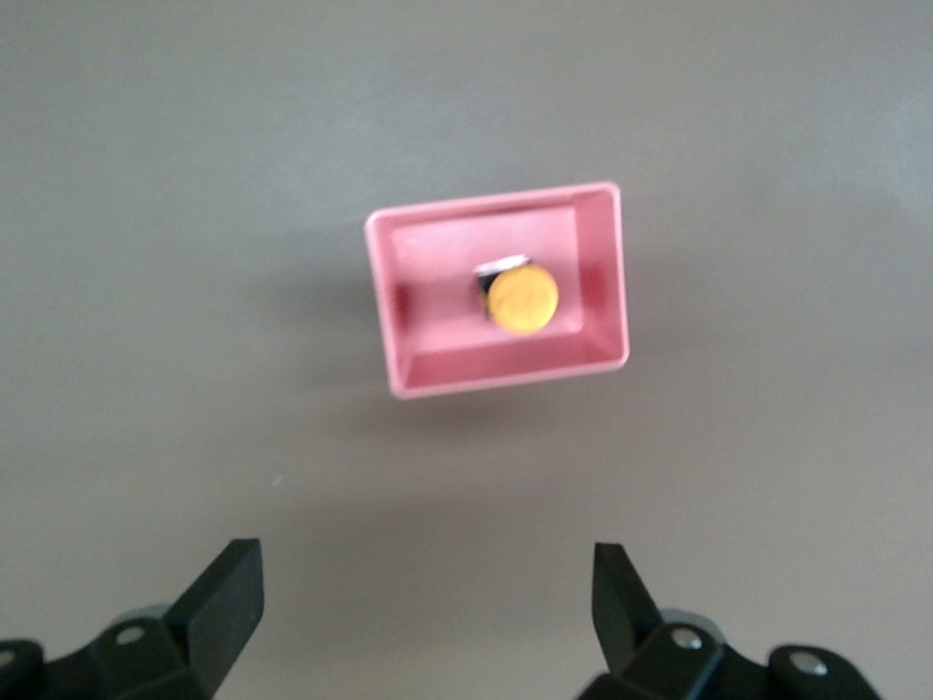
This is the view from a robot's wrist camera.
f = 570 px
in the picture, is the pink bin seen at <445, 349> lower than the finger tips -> no
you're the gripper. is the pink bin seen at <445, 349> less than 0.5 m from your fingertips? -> yes
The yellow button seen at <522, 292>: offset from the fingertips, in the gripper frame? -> 0.042 m to the right, 0.075 m up, 0.161 m forward
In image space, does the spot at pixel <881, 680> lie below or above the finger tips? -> below
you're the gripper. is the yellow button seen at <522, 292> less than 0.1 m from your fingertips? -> no
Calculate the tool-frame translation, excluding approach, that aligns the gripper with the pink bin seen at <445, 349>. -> 0.005 m to the left, 0.034 m up
